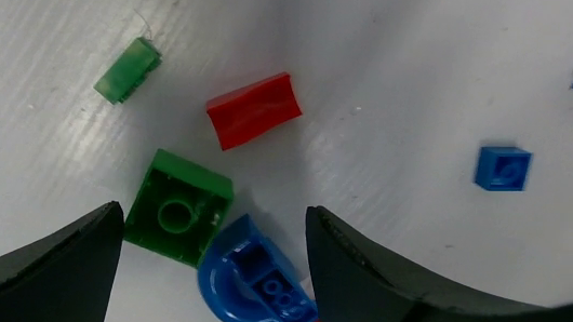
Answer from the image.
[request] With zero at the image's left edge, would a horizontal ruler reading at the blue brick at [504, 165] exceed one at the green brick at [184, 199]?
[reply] yes
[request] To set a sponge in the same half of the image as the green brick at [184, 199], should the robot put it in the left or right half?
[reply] left
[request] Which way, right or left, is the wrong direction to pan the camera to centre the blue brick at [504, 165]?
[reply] left
